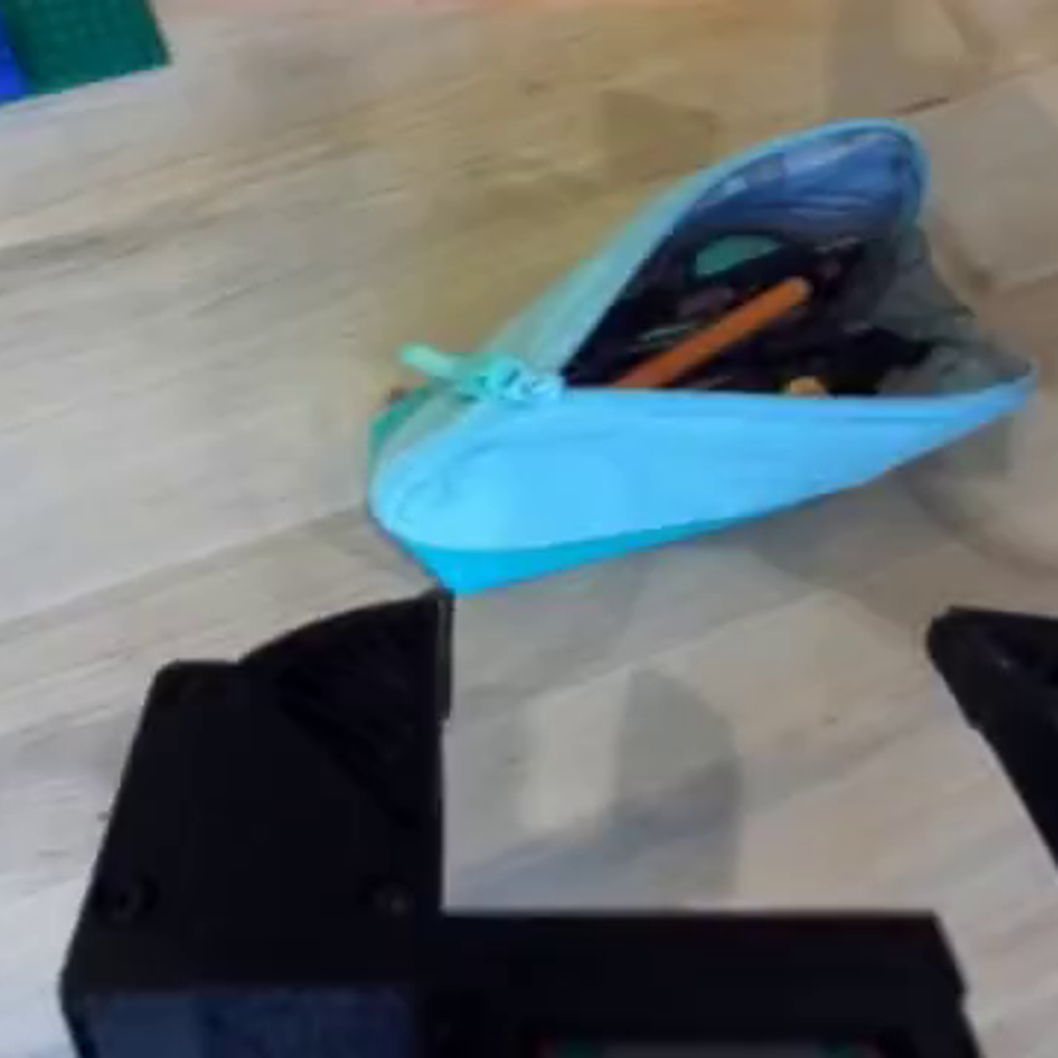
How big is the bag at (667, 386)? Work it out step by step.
Physical size ≈ 22.8 cm
Opposite edges: (384, 528), (928, 256)
Size in the image = sqrt((928 - 384)^2 + (528 - 256)^2) = 608 px
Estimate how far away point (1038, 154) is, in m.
0.480
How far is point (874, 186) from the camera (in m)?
0.392
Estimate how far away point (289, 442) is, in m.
0.404
